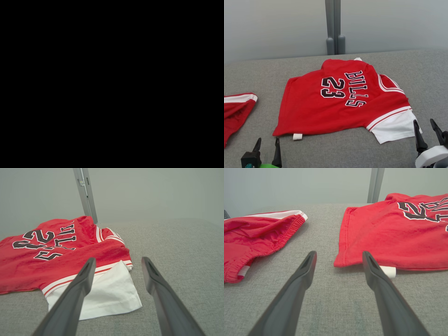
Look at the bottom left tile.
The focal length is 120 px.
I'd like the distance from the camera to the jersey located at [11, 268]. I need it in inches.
It's about 9.2 in away.
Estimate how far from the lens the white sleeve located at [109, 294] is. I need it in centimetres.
The depth is 16.6 cm.
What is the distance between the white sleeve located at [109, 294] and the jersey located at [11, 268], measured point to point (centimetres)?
It's about 21.5 cm.
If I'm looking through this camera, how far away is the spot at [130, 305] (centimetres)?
About 15.9 cm from the camera.
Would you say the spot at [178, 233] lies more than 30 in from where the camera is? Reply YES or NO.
NO
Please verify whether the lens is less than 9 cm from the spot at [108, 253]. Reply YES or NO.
NO
